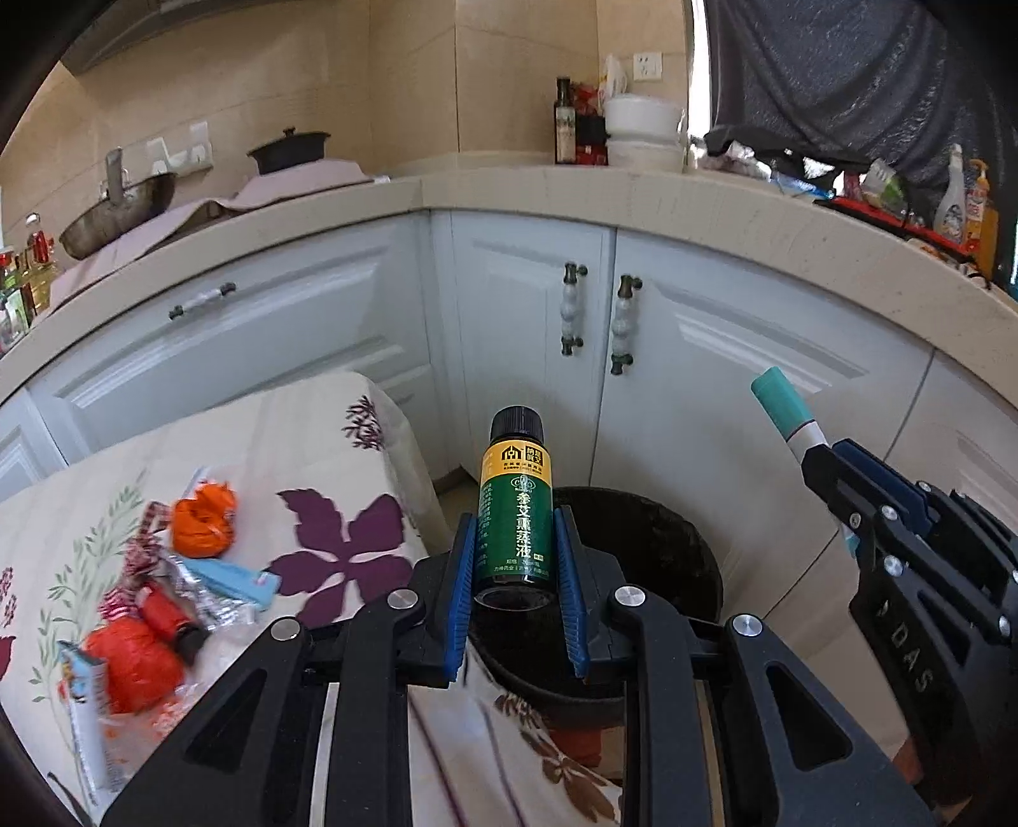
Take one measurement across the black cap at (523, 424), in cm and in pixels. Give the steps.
Actual size ≈ 1.8 cm
Edge pixels: (492, 424), (542, 425)
Size in the image = √((542 - 492)² + (425 - 424)²) = 50 px
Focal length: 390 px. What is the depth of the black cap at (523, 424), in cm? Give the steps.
Depth = focal length × actual size / size in the image = 390 × 1.8 / 50 = 14.0 cm
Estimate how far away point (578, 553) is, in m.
0.09
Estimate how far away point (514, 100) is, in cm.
64.3
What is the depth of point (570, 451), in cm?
60.6
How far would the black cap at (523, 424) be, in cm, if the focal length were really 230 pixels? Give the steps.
Depth = focal length × actual size / size in the image = 230 × 1.8 / 50 = 8.3 cm
